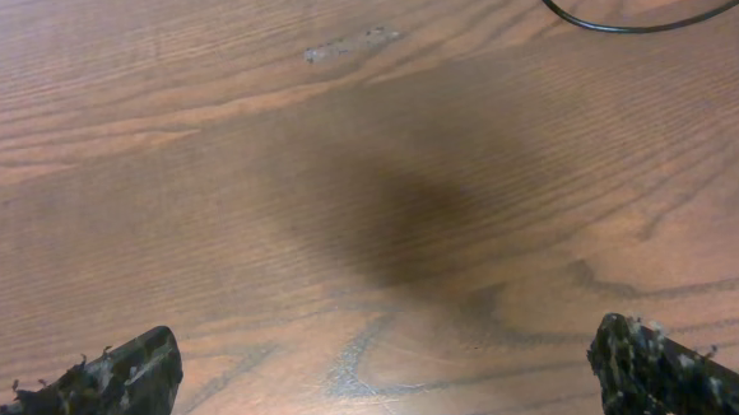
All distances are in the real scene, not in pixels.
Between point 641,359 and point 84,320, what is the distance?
0.336 metres

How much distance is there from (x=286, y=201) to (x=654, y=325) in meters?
0.260

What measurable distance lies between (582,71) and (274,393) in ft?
1.081

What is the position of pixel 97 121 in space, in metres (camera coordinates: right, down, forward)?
(-0.230, -0.073, 0.350)

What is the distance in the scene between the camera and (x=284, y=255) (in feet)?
0.967

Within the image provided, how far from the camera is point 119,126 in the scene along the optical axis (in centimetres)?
34.7

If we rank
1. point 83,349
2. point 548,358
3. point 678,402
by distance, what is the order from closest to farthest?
point 678,402
point 548,358
point 83,349

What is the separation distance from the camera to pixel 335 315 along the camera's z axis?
0.277 metres

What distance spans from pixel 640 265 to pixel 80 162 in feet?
1.402

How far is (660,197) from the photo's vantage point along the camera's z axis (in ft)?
0.933

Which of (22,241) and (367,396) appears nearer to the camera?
(367,396)

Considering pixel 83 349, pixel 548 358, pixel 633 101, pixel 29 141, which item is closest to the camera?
pixel 548 358

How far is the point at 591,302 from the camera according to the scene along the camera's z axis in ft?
0.870

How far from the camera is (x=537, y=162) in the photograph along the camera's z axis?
302mm

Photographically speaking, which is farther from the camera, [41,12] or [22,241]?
[41,12]

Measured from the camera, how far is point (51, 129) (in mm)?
352

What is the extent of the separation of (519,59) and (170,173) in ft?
0.963

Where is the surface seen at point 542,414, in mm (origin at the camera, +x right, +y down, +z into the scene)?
(105, 125, 245)

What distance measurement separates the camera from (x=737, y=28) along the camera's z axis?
1.071 feet

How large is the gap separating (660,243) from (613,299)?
5.3 cm

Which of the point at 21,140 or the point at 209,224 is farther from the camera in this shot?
the point at 21,140

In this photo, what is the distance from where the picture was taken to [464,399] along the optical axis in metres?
0.252

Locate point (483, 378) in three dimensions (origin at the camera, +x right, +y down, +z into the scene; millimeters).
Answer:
(71, 107, 255)
